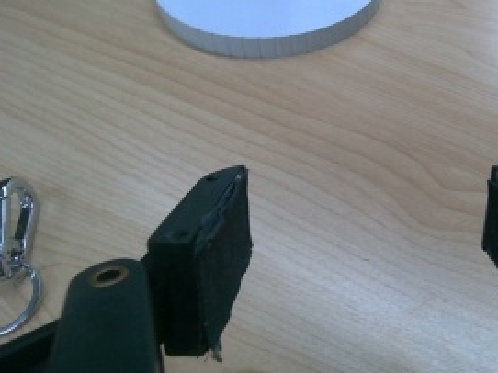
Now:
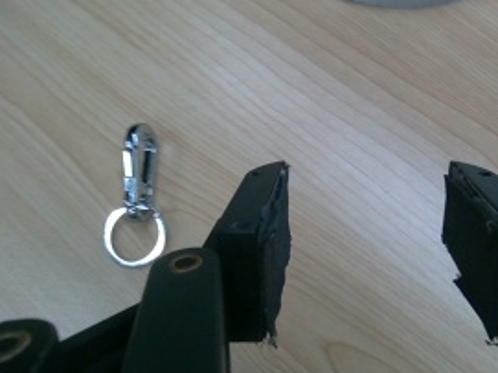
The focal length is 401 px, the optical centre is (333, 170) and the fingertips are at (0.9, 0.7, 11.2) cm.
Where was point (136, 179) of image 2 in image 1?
[7, 234]
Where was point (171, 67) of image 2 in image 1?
[58, 131]
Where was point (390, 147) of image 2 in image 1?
[284, 169]
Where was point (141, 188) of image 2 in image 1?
[12, 246]
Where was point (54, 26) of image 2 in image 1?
out of view
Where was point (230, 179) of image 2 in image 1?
[120, 224]
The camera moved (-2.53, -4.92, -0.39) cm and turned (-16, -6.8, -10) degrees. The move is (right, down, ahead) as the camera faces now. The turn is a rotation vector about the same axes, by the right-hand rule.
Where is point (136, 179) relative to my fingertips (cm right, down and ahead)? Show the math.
Match in image 1: (7, 234)
Lens distortion: small
With the camera's turn undone = (7, 234) rotated by (16, 6.8, 10) degrees = (80, 71)
Disparity in y = 71 - 179 = -108 px
Pixels from centre = 71 - 170 = -99 px
Depth = (focal length · move down - pixels from centre · move ahead) / disparity = (401 · (-4.92) - (-99) · (-0.39)) / (-108) = (-1972.92 - 38.61) / (-108) = -2011.53 / (-108) = 18.6 cm
Right of the camera = (x - centre x) · depth / focal length = (136 - 333) · 18.6 / 401 = -9.1 cm
Down from the camera = (y - centre y) · depth / focal length = (179 - 170) · 18.6 / 401 = 0.4 cm
From the fingertips = (right, down, depth) - fingertips = (-9.1, 0.4, 18.6) - (0.9, 0.7, 11.2) = (-10.0, -0.3, 7.4) cm
Between the fingers? no
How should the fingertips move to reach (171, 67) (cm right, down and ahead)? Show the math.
Match in image 1: (58, 131)
Lens distortion: small
With the camera's turn undone = (58, 131) rotated by (16, 6.8, 10) degrees = (124, -26)
Disparity in y = -26 - 67 = -93 px
Pixels from centre = -26 - 170 = -196 px
Depth = (focal length · move down - pixels from centre · move ahead) / disparity = (401 · (-4.92) - (-196) · (-0.39)) / (-93) = (-1972.92 - 76.44) / (-93) = -2049.36 / (-93) = 22.0 cm
Right of the camera = (x - centre x) · depth / focal length = (171 - 333) · 22.0 / 401 = -8.9 cm
Down from the camera = (y - centre y) · depth / focal length = (67 - 170) · 22.0 / 401 = -5.7 cm
From the fingertips = (right, down, depth) - fingertips = (-8.9, -5.7, 22.0) - (0.9, 0.7, 11.2) = (-9.8, -6.4, 10.8) cm
Between the fingers? no
